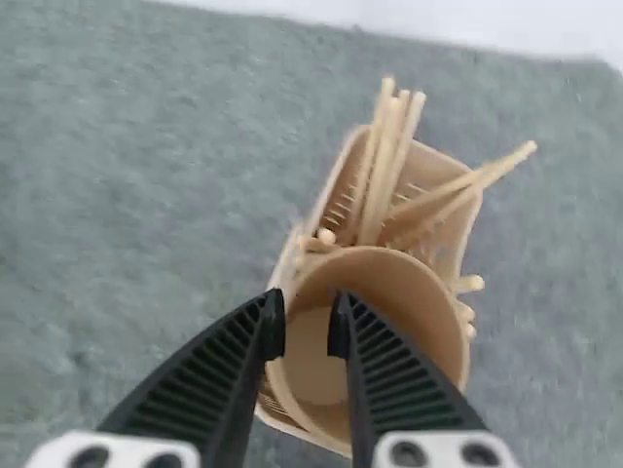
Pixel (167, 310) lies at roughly 12.9 in from the camera.
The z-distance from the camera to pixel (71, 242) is 12.9 in.
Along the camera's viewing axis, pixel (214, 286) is 13.3 in out.
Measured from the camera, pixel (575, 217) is 16.6 in away.
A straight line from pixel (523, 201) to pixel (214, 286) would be 11.5 in long.
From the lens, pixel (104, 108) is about 14.3 in away.
